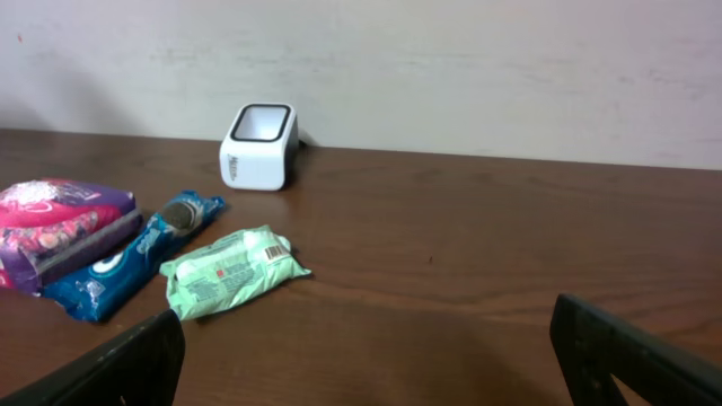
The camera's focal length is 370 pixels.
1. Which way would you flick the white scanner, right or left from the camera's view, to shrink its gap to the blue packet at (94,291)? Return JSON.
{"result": "left"}
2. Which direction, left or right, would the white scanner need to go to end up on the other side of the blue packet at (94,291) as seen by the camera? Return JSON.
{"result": "left"}
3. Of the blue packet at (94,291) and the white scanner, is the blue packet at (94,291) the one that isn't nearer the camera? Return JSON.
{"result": "no"}
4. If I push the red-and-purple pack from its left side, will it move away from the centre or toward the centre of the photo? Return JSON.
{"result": "toward the centre"}
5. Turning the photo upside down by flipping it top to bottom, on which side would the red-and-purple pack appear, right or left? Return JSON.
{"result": "left"}
